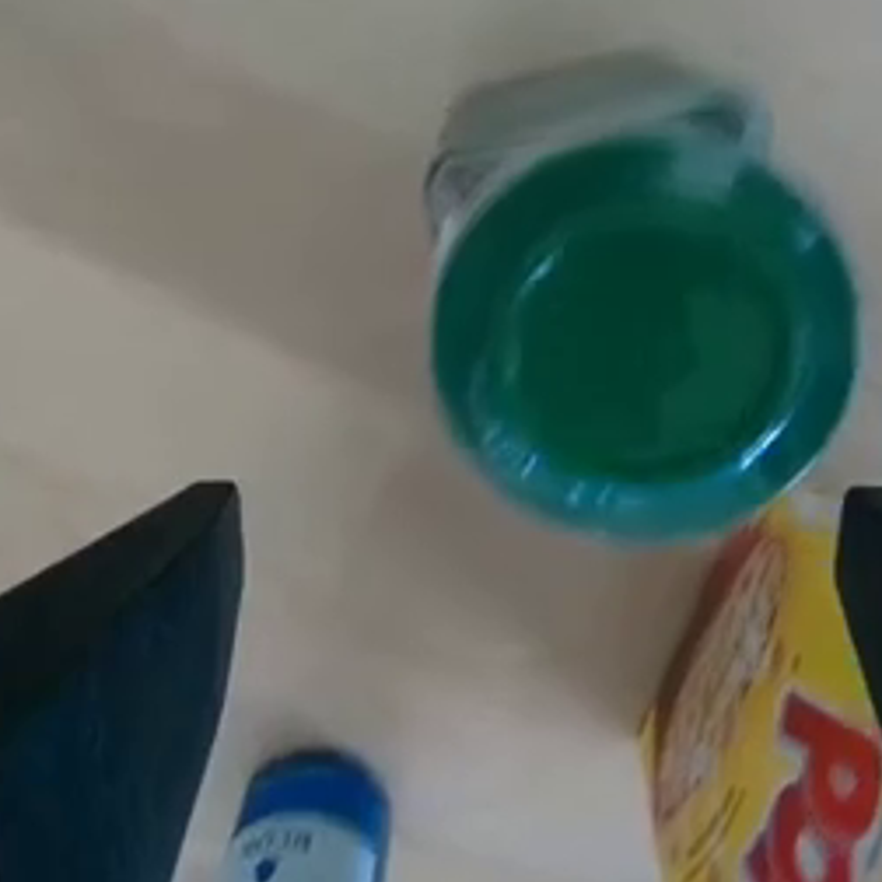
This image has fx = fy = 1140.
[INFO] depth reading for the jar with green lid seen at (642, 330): 11 centimeters
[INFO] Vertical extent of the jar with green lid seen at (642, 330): 11 centimeters
